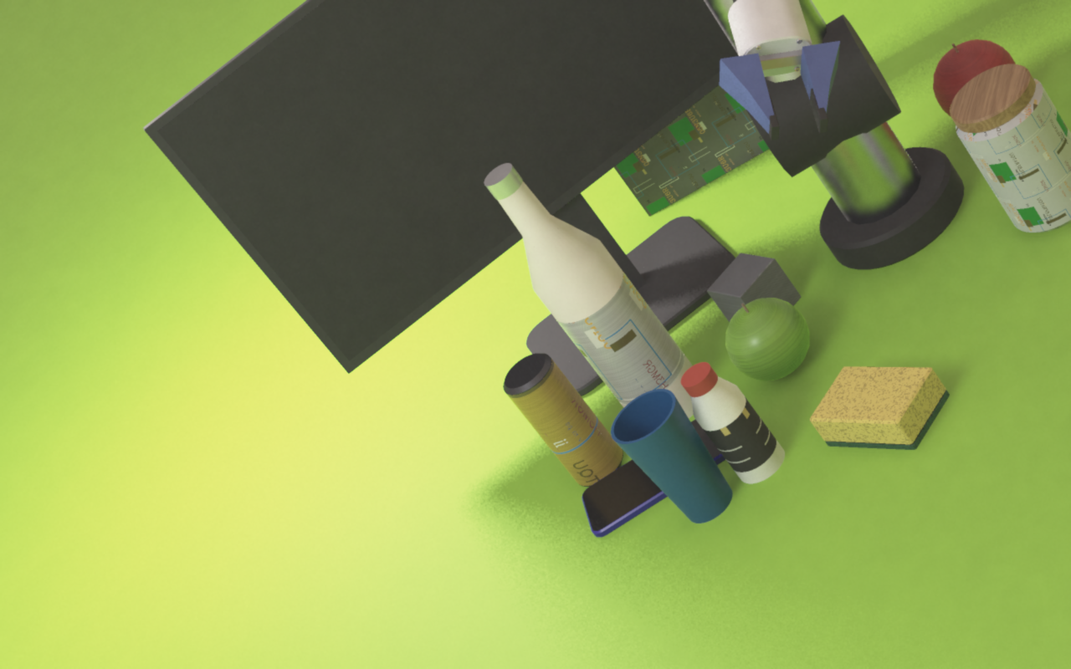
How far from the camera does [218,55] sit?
3.801 meters

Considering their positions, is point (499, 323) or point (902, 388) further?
point (499, 323)

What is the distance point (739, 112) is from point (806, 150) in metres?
0.335

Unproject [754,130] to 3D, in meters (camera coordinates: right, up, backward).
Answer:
(0.230, 0.215, -2.561)

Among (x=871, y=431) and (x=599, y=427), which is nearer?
(x=871, y=431)

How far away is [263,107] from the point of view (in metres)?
2.294

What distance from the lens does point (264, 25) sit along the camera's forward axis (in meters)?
3.782

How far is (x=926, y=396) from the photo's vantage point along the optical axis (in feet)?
6.745

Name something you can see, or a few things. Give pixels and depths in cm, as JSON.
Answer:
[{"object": "monitor", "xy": [414, 136], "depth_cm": 234.9}, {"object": "jar", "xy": [1017, 145], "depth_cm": 211.3}]

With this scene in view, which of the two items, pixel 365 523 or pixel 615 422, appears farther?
pixel 365 523

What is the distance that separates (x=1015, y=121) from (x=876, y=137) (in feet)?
0.562

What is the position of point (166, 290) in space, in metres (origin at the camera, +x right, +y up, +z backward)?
(-0.489, 0.058, -3.227)

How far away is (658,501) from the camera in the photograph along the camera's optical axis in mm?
2207

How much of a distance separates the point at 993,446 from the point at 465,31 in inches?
26.47

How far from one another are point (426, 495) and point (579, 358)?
0.680ft

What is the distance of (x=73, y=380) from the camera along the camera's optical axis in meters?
3.184

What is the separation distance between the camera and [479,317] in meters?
2.668

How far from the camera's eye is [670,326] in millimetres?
2416
